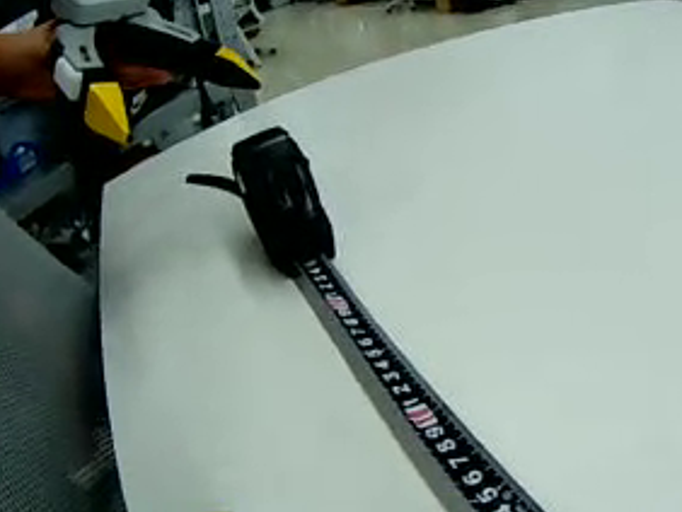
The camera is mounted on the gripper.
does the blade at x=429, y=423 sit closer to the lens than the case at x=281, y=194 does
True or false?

True.

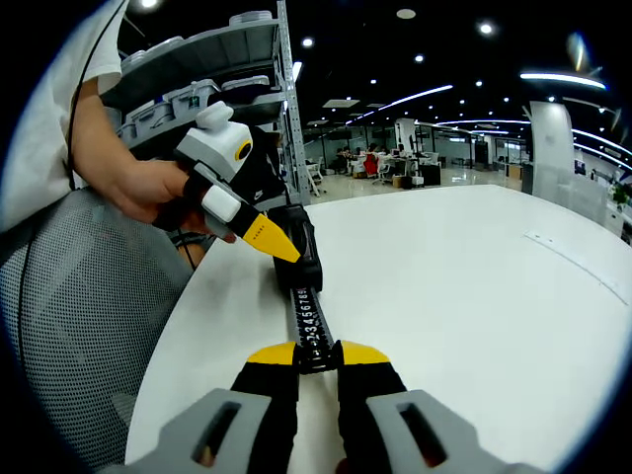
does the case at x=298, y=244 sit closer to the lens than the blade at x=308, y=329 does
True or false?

False.

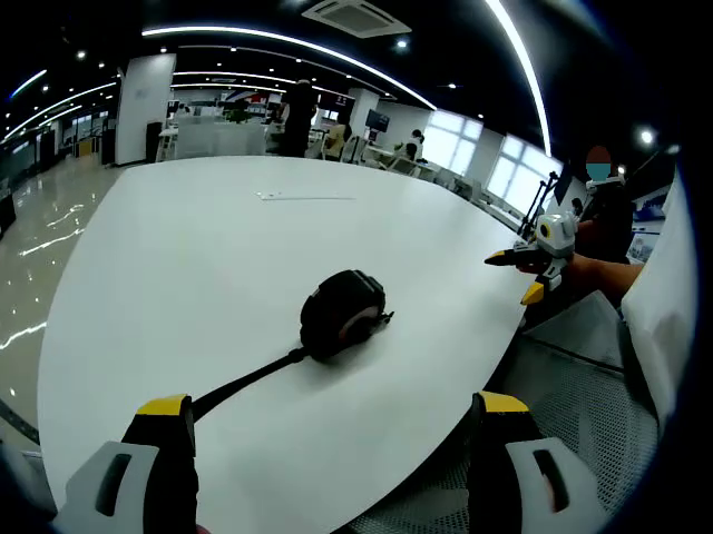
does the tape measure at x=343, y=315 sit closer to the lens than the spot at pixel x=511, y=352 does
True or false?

True.

